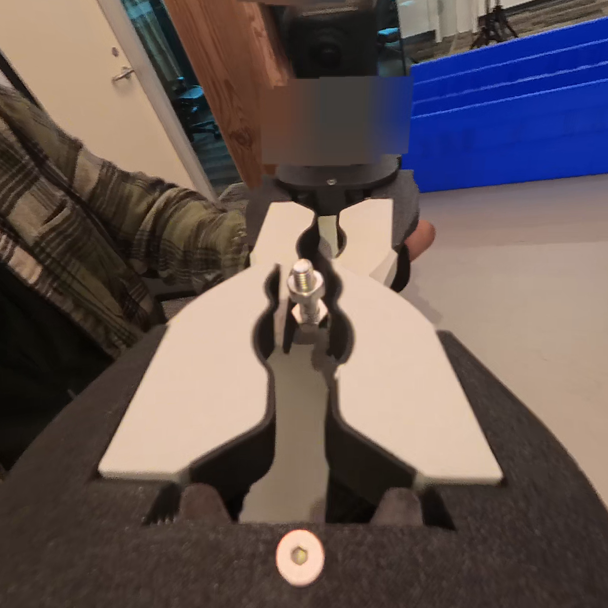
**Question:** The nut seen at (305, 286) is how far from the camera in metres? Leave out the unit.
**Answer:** 0.140

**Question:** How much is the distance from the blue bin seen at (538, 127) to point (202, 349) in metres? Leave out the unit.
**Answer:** 0.441

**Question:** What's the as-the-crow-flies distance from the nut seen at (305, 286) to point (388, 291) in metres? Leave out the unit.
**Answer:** 0.038

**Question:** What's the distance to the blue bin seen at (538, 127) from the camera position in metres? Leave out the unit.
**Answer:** 0.386

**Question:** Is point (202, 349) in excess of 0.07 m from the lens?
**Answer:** yes

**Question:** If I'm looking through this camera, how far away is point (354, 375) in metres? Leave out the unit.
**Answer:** 0.082

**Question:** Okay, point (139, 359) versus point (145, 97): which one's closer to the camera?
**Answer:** point (139, 359)

